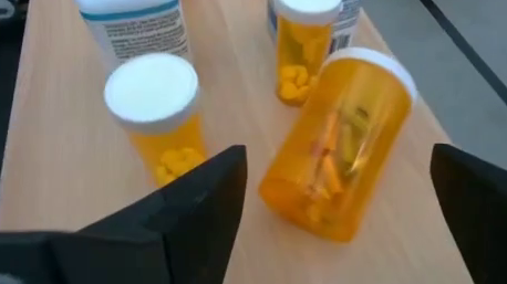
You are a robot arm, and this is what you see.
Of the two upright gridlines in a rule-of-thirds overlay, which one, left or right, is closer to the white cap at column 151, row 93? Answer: left
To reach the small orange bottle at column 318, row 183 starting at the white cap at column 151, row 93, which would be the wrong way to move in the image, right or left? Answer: left
